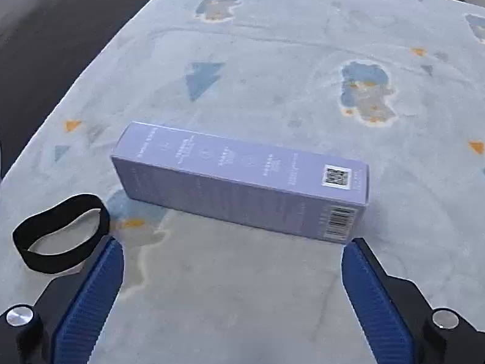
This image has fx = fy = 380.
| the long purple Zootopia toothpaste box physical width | 5.0 cm |
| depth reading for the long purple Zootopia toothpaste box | 19.3 cm |
